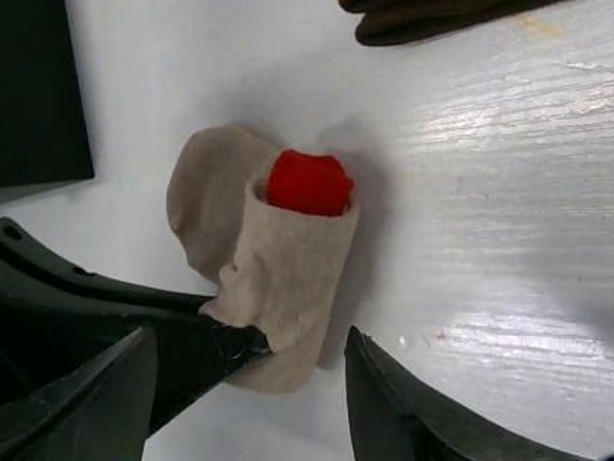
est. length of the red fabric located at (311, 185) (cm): 2.8
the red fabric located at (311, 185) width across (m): 0.020
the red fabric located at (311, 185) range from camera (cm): 18.5
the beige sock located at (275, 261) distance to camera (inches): 7.6
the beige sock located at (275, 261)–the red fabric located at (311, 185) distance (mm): 28
